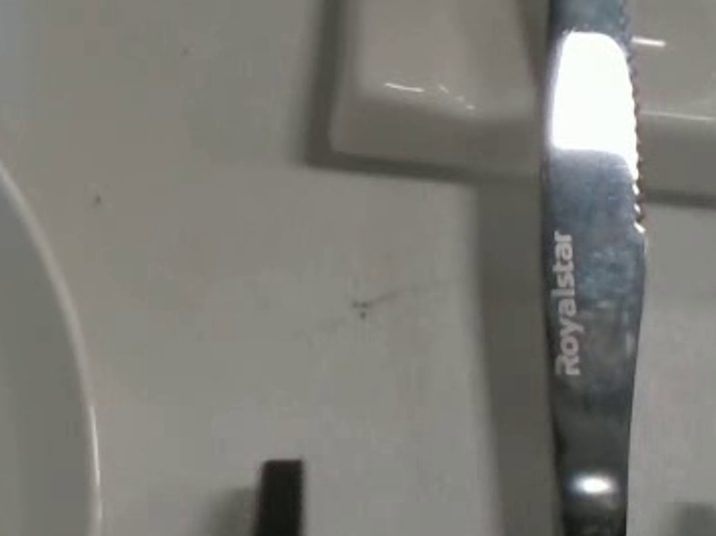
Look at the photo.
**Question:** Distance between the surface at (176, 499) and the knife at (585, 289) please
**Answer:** 7.5 centimetres.

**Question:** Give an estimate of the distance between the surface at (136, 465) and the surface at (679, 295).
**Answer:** 10.1 centimetres.

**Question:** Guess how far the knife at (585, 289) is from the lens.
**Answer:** 19.8 centimetres.

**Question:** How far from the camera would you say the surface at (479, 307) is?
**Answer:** 21.4 centimetres.

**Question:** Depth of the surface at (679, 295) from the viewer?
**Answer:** 22.1 centimetres.

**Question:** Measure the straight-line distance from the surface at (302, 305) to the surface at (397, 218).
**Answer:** 2.4 centimetres.

